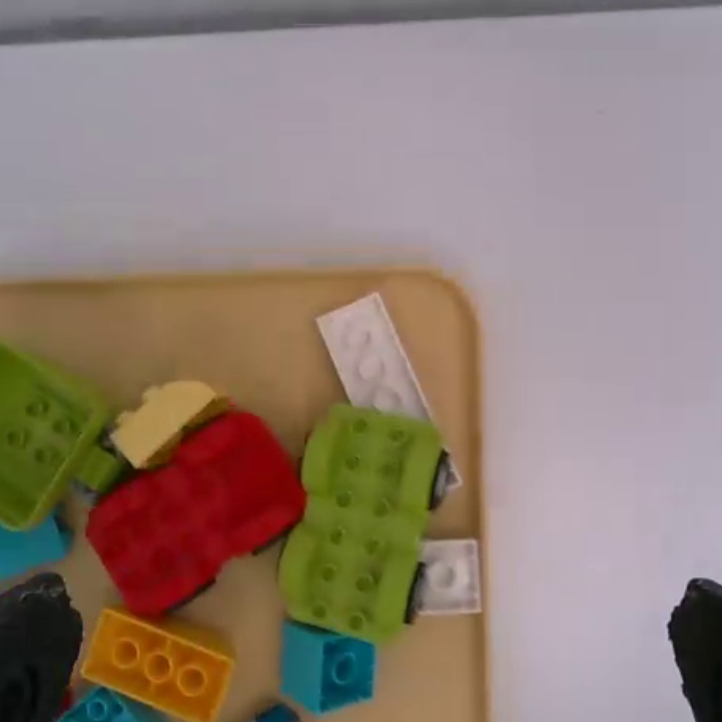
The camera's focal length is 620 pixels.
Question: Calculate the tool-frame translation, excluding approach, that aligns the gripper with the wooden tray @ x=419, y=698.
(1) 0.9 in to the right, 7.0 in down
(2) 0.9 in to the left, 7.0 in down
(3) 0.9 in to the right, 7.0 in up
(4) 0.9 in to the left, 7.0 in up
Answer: (1) 0.9 in to the right, 7.0 in down

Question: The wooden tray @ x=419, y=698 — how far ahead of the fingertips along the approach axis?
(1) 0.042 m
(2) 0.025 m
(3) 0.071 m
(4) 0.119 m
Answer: (4) 0.119 m

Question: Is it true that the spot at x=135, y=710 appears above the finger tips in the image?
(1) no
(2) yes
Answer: (1) no

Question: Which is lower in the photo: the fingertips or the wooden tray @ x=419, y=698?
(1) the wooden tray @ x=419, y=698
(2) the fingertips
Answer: (1) the wooden tray @ x=419, y=698

